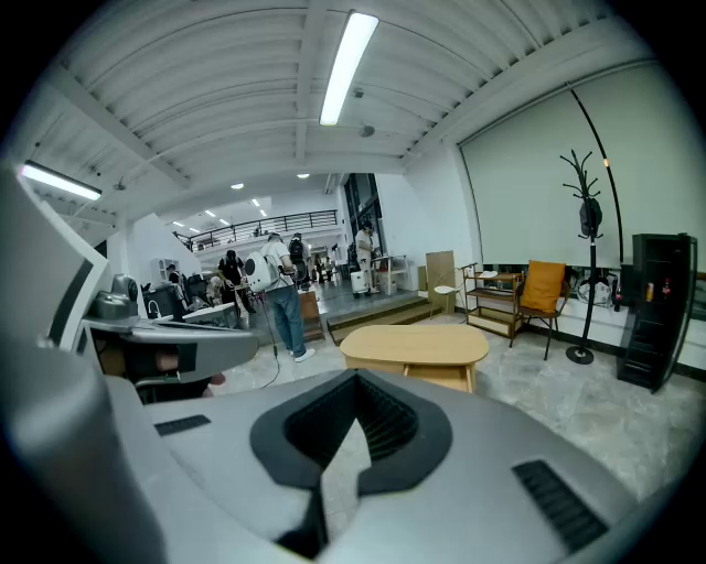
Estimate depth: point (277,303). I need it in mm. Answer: 1829mm
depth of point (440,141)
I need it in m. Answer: 1.911m
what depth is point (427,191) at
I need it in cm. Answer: 251.1cm
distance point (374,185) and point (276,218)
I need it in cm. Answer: 315.1cm
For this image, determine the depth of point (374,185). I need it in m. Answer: 4.717m
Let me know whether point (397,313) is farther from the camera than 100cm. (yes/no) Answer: Yes
